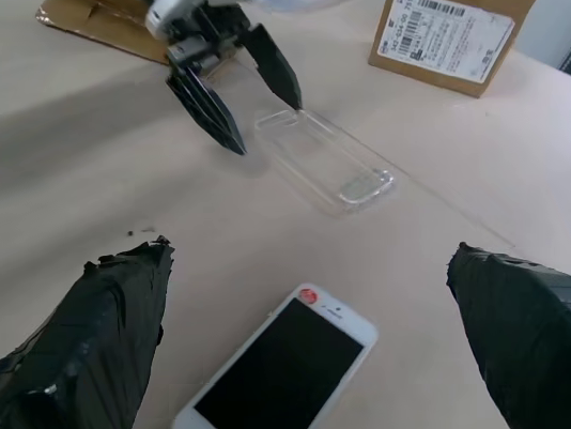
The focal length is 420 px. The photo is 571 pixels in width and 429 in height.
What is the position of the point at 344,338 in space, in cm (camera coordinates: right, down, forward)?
(3.4, 7.1, 24.1)

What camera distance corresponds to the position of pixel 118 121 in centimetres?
34.9

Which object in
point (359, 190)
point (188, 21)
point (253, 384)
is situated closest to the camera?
point (253, 384)

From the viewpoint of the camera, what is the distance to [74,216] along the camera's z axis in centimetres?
27.4

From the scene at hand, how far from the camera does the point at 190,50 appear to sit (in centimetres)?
29.2

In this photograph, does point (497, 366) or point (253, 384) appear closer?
point (497, 366)

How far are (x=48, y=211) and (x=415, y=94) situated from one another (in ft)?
1.229

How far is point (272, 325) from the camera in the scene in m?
0.238

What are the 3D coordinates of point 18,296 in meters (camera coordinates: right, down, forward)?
(-0.150, 0.046, 0.228)

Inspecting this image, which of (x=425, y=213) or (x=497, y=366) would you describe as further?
(x=425, y=213)

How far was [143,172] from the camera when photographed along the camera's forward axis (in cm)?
31.4

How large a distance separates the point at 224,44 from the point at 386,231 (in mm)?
181

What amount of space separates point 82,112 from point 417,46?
0.338 metres

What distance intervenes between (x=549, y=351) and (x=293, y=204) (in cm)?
25.9

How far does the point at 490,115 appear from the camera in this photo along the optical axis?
1.505ft

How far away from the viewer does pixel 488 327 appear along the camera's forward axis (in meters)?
0.083

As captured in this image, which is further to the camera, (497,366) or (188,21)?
(188,21)

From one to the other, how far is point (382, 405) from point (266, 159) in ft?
0.688

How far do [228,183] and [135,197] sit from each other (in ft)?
0.229

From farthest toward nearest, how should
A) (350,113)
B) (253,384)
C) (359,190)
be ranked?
(350,113) > (359,190) > (253,384)

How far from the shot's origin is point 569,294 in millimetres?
68

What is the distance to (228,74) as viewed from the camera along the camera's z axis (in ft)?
1.388

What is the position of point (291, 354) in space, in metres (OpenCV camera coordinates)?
(0.003, 0.077, 0.228)
